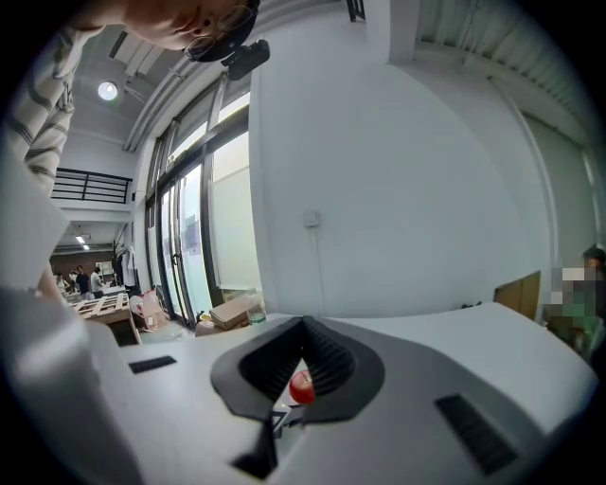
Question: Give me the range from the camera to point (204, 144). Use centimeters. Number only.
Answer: 136.1

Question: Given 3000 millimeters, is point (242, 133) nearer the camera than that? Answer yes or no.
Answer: Yes

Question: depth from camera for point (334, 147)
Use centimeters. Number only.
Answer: 69.1

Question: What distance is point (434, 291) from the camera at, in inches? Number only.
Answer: 21.4

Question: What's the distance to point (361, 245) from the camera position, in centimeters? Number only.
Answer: 67.1

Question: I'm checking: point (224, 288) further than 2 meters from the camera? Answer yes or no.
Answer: No

